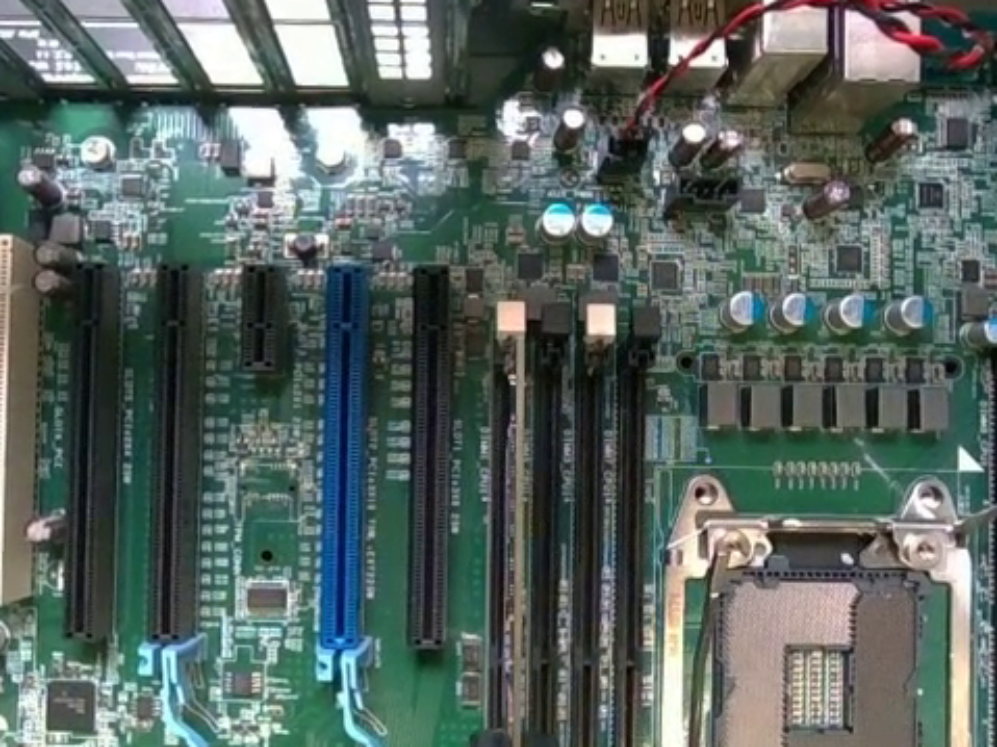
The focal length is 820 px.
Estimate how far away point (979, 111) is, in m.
0.205
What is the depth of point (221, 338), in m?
0.203
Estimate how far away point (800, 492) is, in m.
0.202
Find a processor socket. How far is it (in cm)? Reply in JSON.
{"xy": [816, 687], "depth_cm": 20.0}
